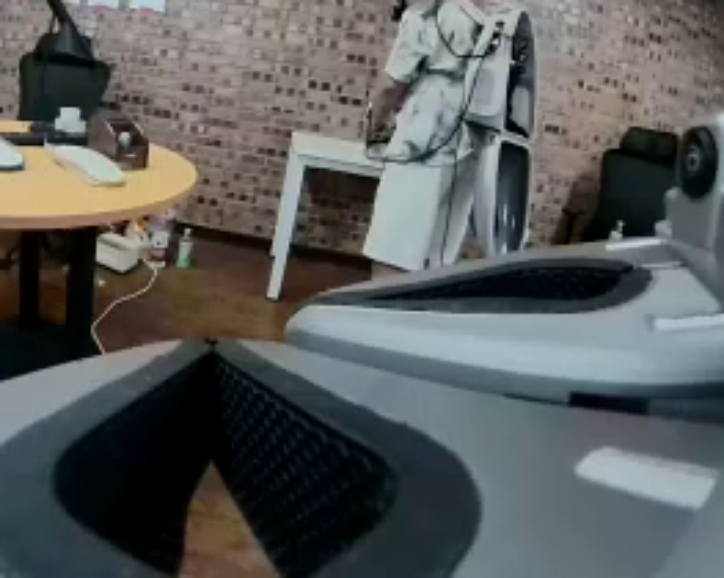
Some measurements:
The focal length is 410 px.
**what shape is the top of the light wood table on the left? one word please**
round

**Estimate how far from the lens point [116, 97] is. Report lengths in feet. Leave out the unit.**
6

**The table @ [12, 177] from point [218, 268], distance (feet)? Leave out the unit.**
5

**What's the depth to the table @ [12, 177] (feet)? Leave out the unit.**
2

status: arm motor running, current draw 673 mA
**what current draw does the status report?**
the current draw is 673 mA.

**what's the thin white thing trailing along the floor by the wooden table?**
it's a cable.

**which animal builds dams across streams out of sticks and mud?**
a beaver

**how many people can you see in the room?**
just one

